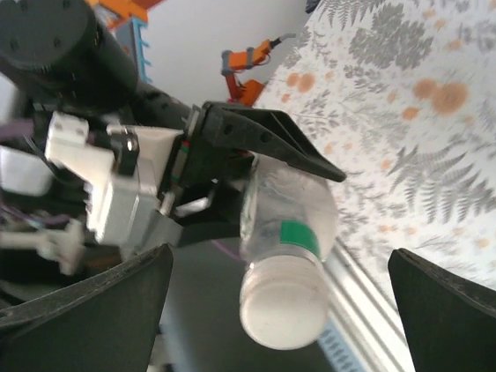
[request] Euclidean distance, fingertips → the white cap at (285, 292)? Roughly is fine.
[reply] approx. 17 mm
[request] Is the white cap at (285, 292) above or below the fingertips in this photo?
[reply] below
